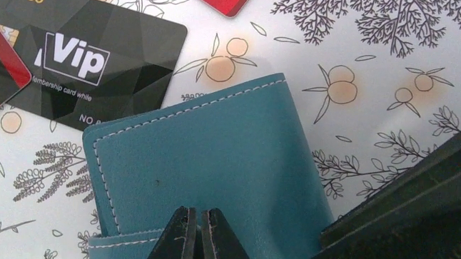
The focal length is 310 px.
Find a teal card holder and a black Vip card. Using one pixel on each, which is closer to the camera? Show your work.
Teal card holder: pixel (208, 153), depth: about 10.1 cm
Black Vip card: pixel (97, 50), depth: about 12.7 cm
Compare the depths: 10.1 < 12.7
Closer: teal card holder
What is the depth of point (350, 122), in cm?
11.6
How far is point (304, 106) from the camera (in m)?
0.12
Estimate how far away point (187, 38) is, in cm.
12.5
